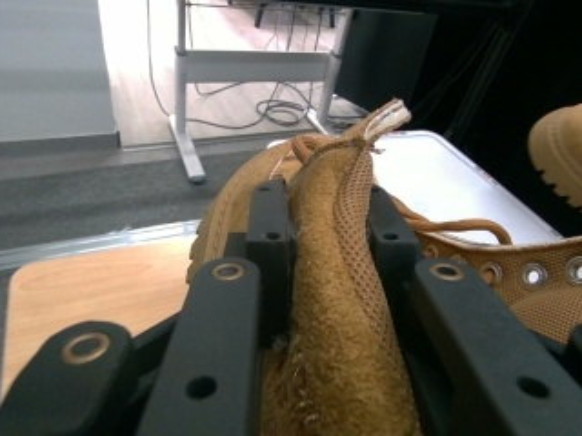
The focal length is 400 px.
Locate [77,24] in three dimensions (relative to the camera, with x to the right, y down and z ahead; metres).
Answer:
(-0.709, -0.644, 1.300)

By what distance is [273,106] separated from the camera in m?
2.198

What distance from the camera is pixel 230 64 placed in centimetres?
170.4

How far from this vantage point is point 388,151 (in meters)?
0.452

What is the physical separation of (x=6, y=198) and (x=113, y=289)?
1.183 m

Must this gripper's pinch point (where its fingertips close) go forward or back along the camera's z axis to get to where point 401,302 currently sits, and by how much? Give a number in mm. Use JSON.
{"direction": "back", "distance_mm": 23}

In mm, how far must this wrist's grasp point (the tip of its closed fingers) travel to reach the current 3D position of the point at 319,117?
2043

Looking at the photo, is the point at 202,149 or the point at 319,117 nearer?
the point at 202,149

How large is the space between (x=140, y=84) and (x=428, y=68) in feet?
4.715

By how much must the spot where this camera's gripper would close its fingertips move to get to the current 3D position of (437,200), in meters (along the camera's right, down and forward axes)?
(0.143, -0.013, 0.288)

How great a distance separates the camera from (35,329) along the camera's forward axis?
0.398 m

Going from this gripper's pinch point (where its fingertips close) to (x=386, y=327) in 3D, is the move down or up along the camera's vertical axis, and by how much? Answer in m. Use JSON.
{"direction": "down", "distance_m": 0.026}

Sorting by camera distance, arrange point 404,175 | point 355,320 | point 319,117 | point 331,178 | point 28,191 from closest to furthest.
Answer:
1. point 355,320
2. point 331,178
3. point 404,175
4. point 28,191
5. point 319,117

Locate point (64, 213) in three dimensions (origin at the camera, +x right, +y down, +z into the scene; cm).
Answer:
(-77.2, -1.6, 134.0)

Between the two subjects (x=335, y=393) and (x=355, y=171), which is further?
(x=355, y=171)

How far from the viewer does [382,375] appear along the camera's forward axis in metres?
0.070

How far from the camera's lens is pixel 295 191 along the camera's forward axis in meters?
0.103

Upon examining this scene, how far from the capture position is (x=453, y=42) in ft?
5.388

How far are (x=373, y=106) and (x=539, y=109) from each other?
761 mm

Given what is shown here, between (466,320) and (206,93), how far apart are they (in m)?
2.269

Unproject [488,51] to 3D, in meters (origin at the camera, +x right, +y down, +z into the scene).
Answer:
(0.747, -0.630, 1.482)

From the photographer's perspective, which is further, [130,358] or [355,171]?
[355,171]

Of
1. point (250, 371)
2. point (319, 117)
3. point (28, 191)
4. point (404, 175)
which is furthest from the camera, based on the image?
point (319, 117)

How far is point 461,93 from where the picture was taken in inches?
66.22

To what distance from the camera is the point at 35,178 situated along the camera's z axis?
1431 millimetres

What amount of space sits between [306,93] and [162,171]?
1.155 m
